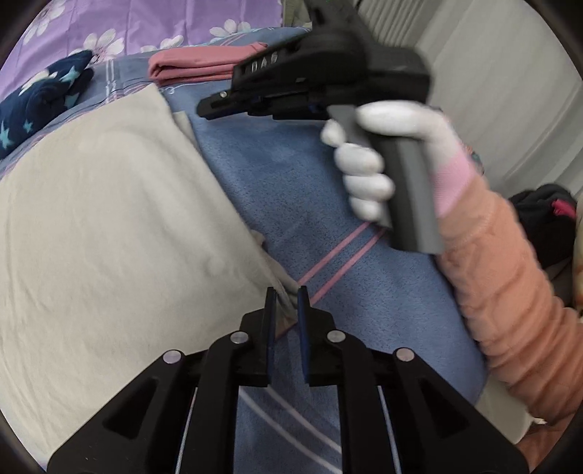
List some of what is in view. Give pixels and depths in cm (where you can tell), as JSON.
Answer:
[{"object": "dark bag", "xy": [543, 212]}, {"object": "orange sleeve", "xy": [510, 284]}, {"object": "cream cloth", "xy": [109, 219], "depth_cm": 12.4}, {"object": "blue blanket", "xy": [277, 190], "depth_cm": 18.6}]

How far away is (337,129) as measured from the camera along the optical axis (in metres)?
0.142

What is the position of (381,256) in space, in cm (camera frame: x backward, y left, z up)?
(-18.5, -8.0, -1.7)

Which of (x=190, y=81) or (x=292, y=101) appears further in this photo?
(x=190, y=81)

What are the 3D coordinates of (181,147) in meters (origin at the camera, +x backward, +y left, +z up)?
(-0.164, 0.092, 0.076)

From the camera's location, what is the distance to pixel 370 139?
0.134 metres

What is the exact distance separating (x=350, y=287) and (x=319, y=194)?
85mm

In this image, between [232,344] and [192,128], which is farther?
[192,128]

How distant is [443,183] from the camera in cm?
14.1

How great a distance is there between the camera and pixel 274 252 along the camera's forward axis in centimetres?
15.8

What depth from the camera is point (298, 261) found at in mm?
159

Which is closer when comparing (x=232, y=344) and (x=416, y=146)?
(x=232, y=344)

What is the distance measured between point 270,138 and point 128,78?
32.2 centimetres

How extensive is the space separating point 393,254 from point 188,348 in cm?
18.0

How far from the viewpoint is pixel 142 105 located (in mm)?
185

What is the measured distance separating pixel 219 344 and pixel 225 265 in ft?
0.233

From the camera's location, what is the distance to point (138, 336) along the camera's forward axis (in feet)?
0.321

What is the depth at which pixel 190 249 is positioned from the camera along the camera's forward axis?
0.135 m
